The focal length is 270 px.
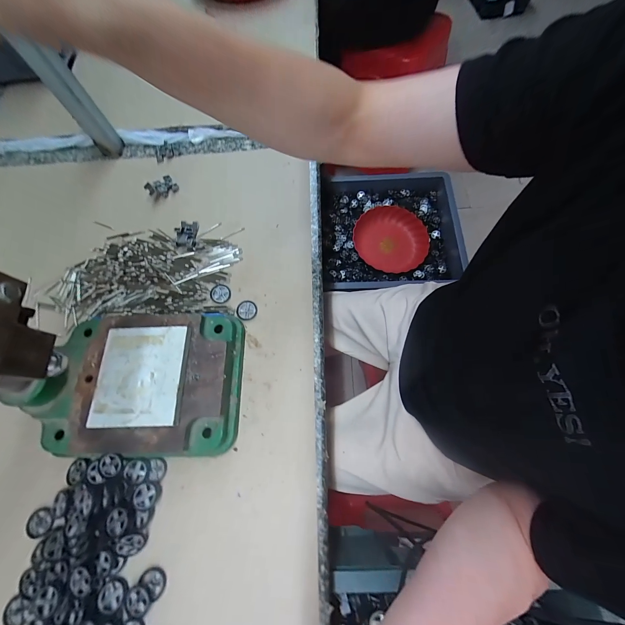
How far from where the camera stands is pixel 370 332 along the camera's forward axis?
565 millimetres

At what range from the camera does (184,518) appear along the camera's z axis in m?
0.29

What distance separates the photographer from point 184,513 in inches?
11.62

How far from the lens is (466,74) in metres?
0.21

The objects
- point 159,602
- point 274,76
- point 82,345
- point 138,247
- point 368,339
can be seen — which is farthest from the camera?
point 368,339

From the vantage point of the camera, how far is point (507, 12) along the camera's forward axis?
5.158 ft

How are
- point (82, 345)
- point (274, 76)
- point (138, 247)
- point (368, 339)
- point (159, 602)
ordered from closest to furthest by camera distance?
point (274, 76) → point (159, 602) → point (82, 345) → point (138, 247) → point (368, 339)

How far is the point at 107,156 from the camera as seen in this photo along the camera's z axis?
0.48 metres

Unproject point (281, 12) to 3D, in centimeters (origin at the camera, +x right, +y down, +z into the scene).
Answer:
(-6.4, -62.1, 55.9)

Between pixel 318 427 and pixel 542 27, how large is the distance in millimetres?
2837

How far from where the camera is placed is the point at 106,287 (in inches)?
15.19

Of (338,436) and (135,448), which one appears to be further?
(338,436)

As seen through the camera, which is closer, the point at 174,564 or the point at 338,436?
the point at 174,564

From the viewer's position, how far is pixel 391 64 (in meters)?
0.84

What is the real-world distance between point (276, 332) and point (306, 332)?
40 millimetres

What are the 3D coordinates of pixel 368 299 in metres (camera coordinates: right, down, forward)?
(0.117, -0.028, 0.567)

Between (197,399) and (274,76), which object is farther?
(197,399)

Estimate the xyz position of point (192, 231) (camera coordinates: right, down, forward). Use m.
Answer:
(-0.182, -0.123, 0.408)

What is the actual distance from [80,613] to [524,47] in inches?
23.94

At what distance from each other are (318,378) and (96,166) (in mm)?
531

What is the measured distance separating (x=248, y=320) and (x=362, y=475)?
0.952 ft

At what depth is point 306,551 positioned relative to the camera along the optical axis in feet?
0.93

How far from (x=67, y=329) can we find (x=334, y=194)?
80.1cm
